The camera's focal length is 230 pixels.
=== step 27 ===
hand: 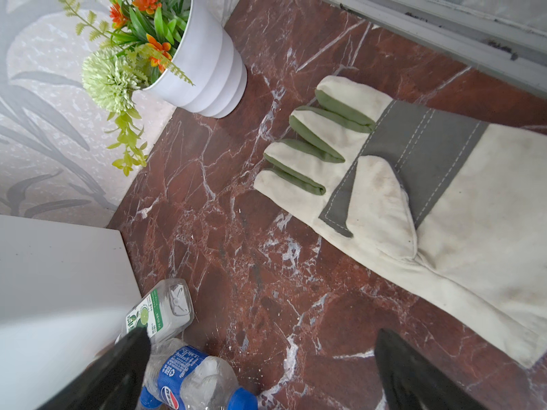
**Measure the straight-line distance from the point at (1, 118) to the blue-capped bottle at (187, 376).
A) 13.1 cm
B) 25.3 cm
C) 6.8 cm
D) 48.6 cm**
D) 48.6 cm

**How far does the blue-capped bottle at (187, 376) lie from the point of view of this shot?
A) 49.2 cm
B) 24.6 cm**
B) 24.6 cm

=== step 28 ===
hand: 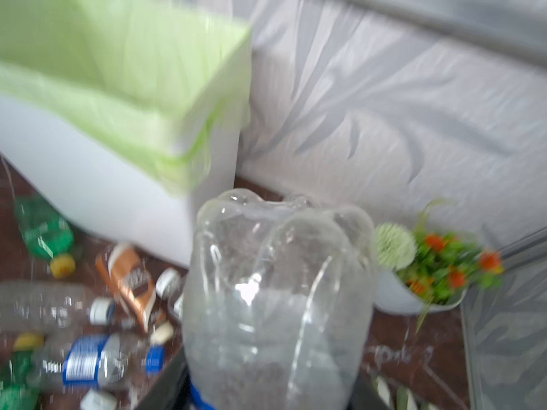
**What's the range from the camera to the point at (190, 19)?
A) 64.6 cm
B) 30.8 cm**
B) 30.8 cm

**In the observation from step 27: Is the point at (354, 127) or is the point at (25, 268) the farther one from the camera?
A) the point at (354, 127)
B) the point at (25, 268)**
B) the point at (25, 268)

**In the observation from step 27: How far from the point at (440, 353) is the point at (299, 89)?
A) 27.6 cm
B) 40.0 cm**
A) 27.6 cm

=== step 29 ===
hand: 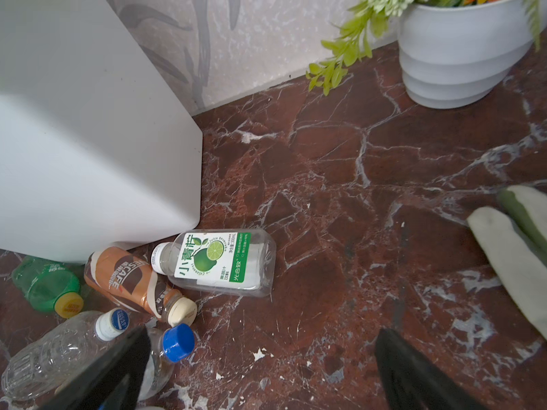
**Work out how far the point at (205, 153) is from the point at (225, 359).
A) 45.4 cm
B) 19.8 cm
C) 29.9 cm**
C) 29.9 cm

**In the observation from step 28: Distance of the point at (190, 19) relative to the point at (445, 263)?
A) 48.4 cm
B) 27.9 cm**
A) 48.4 cm

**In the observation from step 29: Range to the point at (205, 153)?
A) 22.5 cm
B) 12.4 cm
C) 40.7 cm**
C) 40.7 cm

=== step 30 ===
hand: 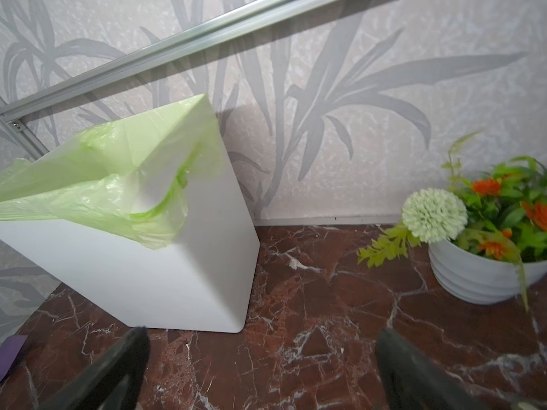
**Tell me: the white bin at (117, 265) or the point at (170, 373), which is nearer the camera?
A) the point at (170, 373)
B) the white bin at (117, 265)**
B) the white bin at (117, 265)

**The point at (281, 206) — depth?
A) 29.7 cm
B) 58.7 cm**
B) 58.7 cm

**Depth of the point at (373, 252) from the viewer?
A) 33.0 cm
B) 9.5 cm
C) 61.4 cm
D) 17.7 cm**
A) 33.0 cm

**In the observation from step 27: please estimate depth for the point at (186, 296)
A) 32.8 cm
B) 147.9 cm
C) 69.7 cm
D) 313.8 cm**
A) 32.8 cm

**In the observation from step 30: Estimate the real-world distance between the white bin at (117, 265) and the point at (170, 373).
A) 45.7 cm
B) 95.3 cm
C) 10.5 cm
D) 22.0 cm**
D) 22.0 cm

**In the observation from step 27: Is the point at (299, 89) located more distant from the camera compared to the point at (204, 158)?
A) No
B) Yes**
A) No

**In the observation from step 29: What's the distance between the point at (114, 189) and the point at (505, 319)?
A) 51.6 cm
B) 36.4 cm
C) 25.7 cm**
B) 36.4 cm

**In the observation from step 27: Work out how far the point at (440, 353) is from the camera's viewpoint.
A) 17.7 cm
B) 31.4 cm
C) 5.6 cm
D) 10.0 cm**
A) 17.7 cm

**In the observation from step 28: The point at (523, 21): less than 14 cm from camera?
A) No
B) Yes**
A) No

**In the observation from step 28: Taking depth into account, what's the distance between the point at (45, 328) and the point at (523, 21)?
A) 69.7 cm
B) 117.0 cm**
A) 69.7 cm

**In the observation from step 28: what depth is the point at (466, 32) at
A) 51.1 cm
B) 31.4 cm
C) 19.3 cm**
B) 31.4 cm

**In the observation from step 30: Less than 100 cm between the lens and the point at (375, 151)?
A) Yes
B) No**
A) Yes

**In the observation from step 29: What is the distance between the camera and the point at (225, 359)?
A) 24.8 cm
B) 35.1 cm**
A) 24.8 cm

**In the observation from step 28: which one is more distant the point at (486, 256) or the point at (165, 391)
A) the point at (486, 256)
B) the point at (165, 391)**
A) the point at (486, 256)

